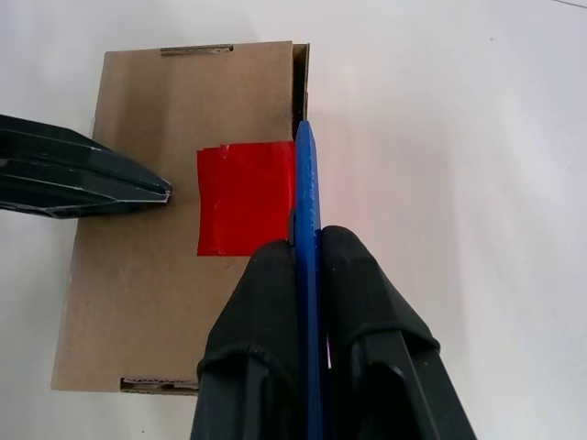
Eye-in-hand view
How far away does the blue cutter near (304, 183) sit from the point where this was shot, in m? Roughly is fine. Looks like 0.09 m.
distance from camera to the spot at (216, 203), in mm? Around 129 mm.
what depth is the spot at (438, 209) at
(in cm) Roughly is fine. Around 21 cm.
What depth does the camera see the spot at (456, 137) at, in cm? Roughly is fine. Approximately 22 cm.
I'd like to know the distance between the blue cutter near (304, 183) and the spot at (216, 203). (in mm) The distance is about 46 mm.
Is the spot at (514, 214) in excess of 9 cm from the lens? yes
